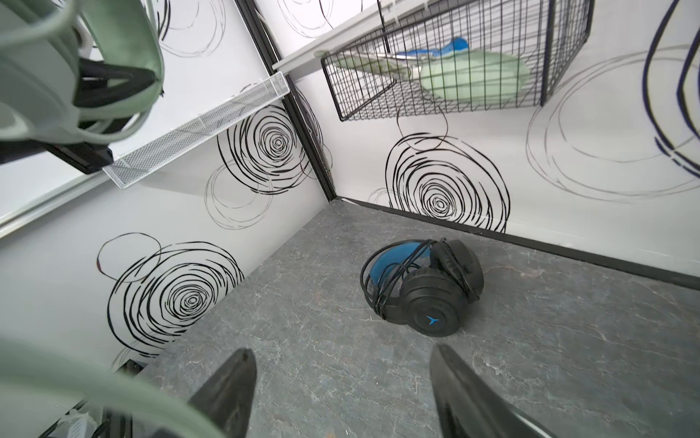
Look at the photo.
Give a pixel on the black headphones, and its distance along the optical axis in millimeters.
column 423, row 288, 354 mm
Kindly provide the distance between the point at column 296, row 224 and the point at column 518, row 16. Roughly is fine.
736 mm
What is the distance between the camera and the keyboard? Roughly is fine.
Not in frame
